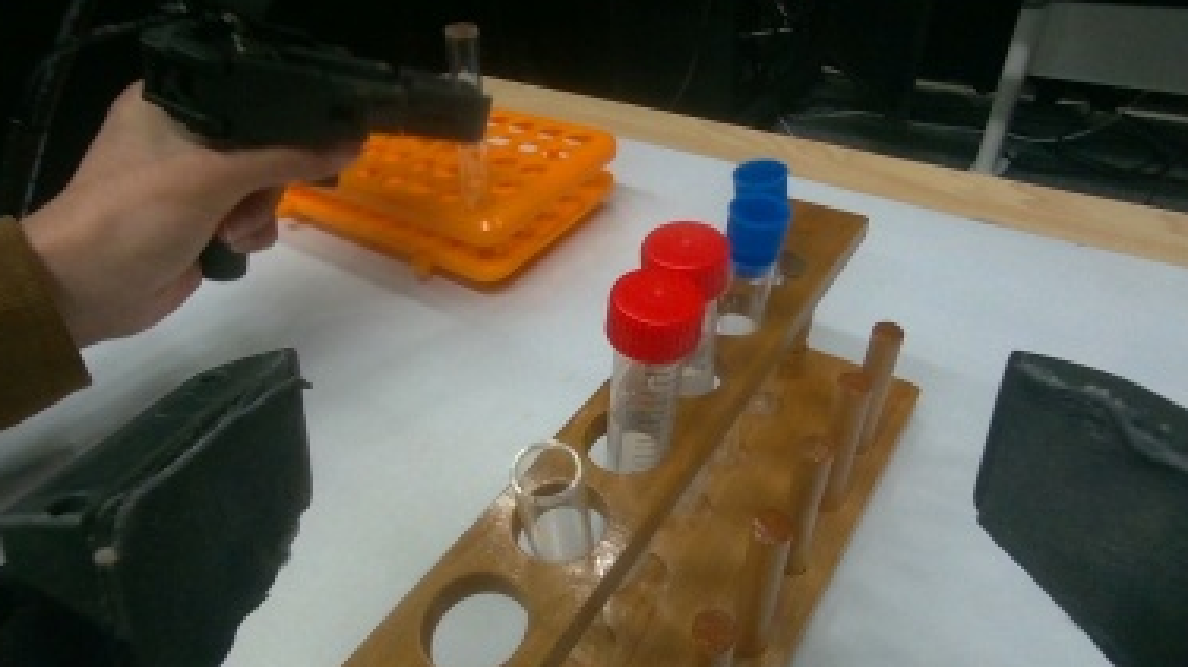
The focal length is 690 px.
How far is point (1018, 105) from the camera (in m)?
1.795
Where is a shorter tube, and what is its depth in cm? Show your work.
Location: (545, 466)
Edges: (540, 444), (560, 560)
Span in the image = sqrt((560 - 540)^2 + (560 - 444)^2) = 118 px
True span ≈ 2.5 cm
Depth = focal length * true span / span in the image = 690 * 2.5 / 118 = 14.6 cm
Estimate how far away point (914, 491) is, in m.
0.255
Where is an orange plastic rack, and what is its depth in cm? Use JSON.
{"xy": [462, 207], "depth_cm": 36.3}
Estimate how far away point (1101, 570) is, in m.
0.071
